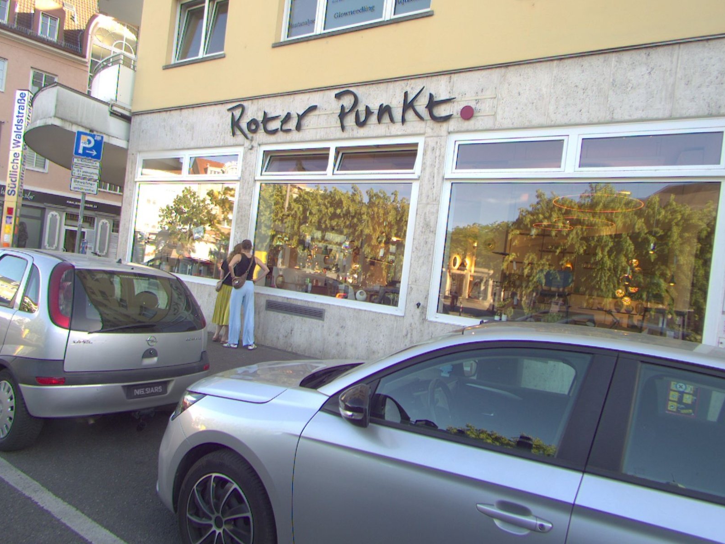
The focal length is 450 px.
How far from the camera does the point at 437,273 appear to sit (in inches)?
254

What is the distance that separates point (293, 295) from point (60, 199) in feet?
73.6

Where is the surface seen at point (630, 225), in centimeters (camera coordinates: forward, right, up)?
(1268, 740, 125)

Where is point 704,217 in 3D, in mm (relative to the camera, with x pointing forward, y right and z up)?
(7128, 5294, 803)

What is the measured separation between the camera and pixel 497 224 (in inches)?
449

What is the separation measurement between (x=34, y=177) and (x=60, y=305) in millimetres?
25378

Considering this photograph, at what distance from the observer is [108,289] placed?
3.49 metres

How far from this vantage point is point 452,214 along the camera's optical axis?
6774mm

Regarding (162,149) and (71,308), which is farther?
(162,149)

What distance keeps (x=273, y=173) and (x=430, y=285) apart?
3615mm

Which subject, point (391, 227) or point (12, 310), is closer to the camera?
point (12, 310)

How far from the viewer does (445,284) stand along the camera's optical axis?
6.45 metres

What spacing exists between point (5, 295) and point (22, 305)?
1.73 ft

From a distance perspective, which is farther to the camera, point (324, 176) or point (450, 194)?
point (324, 176)

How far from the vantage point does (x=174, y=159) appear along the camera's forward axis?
372 inches

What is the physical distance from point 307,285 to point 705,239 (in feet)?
20.7

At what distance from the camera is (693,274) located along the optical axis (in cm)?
753

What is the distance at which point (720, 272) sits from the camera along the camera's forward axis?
4947mm

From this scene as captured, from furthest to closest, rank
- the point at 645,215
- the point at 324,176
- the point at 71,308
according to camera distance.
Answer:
the point at 645,215 > the point at 324,176 > the point at 71,308

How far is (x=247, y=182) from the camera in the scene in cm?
828

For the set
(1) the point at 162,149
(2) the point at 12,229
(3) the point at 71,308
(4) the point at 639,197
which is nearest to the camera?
(3) the point at 71,308

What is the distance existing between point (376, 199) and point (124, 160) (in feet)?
21.5

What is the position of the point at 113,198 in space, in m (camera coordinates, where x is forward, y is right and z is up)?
(25.42, -14.38, 4.04)
